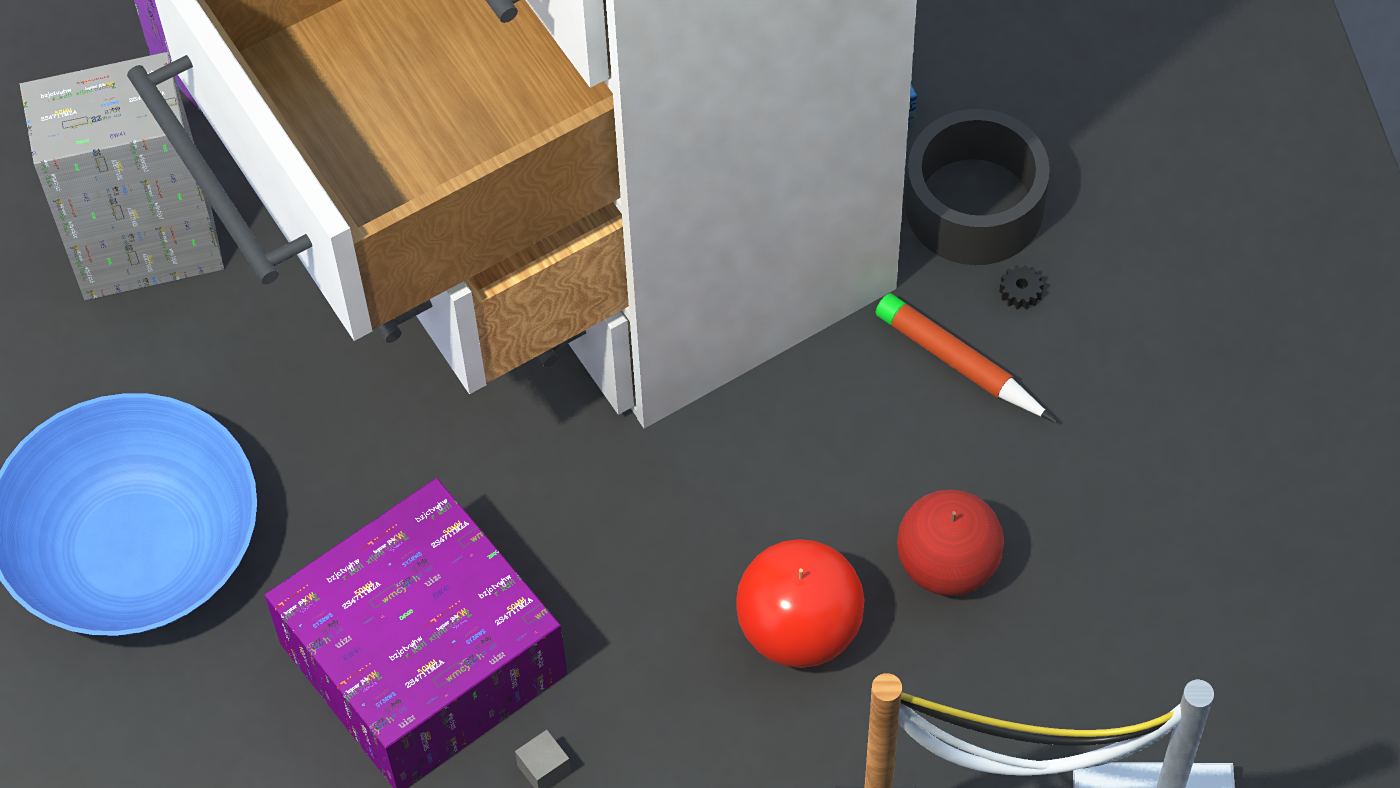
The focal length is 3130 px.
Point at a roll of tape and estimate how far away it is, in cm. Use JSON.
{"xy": [985, 144], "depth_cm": 213.0}
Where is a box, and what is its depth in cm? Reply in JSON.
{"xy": [418, 634], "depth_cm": 189.9}
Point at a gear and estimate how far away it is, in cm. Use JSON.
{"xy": [1025, 281], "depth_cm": 209.0}
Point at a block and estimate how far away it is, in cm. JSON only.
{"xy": [543, 761], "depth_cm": 191.2}
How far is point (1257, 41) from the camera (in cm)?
219.1
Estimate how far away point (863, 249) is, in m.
2.02
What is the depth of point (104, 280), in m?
2.09
